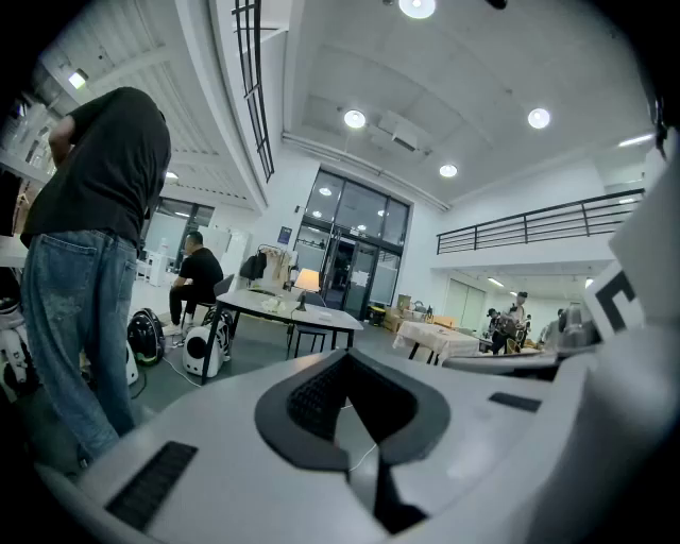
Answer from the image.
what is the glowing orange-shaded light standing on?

it's standing on the table with the dark legs in the middle of the room.

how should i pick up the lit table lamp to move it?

switch it off first, then hold it by the base or stem rather than the shade, and watch for a cord.

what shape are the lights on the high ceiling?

round, like discs

i need the depth for the spot at column 322, row 334
Answer in a sentence.

Measured from the camera, the spot at column 322, row 334 is 1.86 m away.

